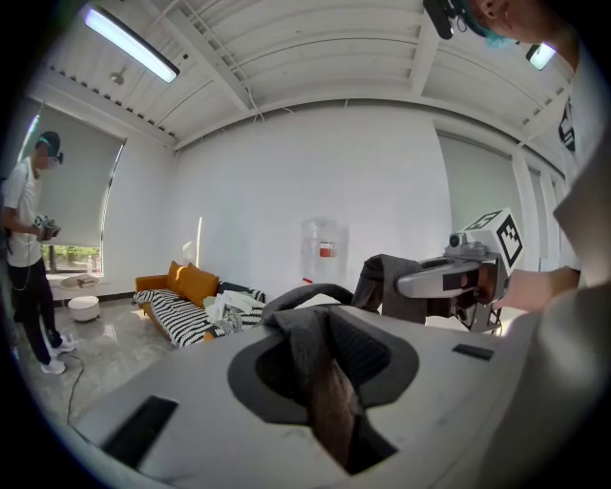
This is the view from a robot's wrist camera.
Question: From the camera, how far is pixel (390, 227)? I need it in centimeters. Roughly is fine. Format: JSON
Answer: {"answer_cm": 107}

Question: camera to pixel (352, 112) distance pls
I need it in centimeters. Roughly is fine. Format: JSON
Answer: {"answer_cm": 120}

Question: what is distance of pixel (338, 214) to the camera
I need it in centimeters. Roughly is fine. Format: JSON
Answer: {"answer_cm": 117}

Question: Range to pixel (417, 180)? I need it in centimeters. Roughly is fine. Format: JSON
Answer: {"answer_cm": 102}

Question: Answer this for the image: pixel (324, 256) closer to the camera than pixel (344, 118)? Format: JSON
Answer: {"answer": true}

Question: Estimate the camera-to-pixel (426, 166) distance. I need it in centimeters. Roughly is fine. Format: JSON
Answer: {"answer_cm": 101}

